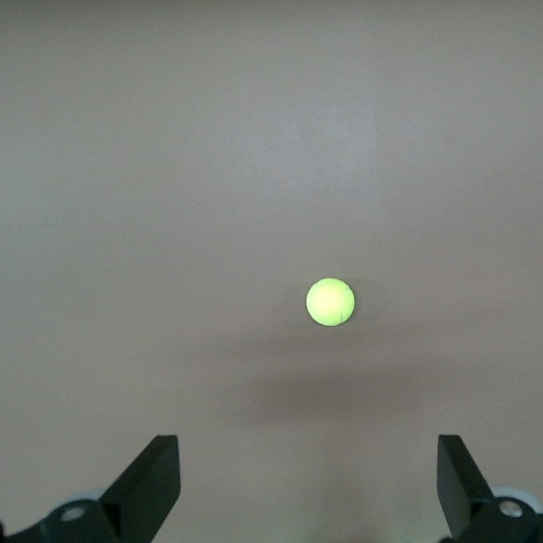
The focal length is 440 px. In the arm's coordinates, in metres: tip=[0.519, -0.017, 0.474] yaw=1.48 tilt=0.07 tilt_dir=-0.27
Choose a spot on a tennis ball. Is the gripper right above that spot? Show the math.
Tennis ball: at (329, 300)
Spot straight below the gripper: (334, 267)
Gap right in the picture ≈ -0.006 m
Gap up in the picture ≈ -0.037 m
Picture right, in the arm's axes = (cos(yaw), sin(yaw)) = (cos(1.48), sin(1.48)) = (0.091, 0.996)
Picture up, in the arm's axes = (-sin(yaw), cos(yaw)) = (-0.996, 0.091)
Move = gap right × picture right + gap up × picture up = -0.006 × (0.091, 0.996) + (-0.037) × (-0.996, 0.091) = (0.036, -0.009) m
New position = tip + move = (0.519, -0.017) + (0.036, -0.009) = (0.555, -0.026) m
Distance to move = √(0.036² + (-0.009)²) = 0.037 m
Lined up (within 0.02 m)? 0.037 ≥ 0.02, so no
